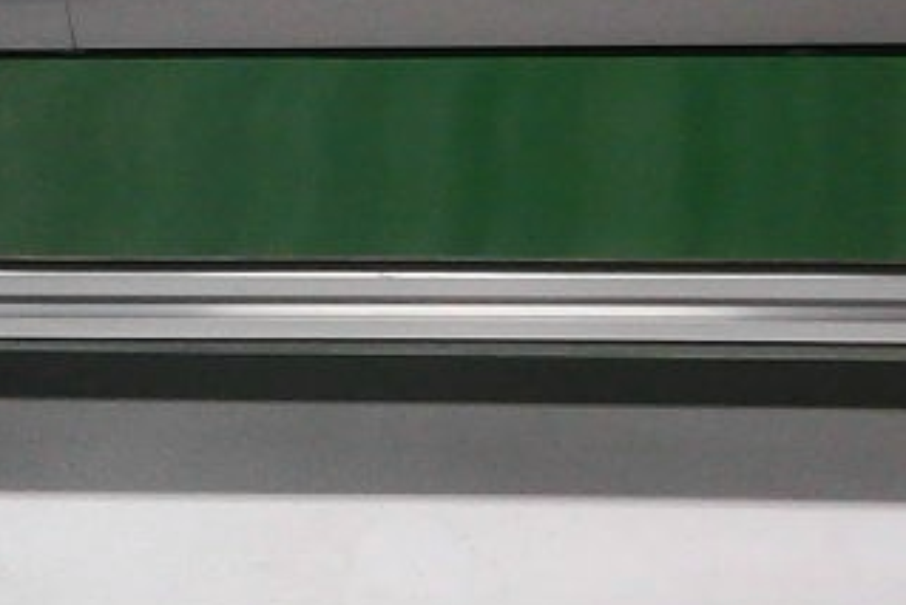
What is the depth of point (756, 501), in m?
0.375
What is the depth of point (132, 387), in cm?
43.1
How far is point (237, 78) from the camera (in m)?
0.477
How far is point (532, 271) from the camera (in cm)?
36.0
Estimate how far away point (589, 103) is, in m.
0.454
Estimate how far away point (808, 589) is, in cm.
34.4
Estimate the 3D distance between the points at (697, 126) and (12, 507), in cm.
22.5
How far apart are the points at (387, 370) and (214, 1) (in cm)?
32.2
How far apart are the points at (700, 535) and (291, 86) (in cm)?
20.8
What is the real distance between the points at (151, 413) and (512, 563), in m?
0.132
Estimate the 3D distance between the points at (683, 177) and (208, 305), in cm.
13.6
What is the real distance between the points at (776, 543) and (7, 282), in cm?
21.4
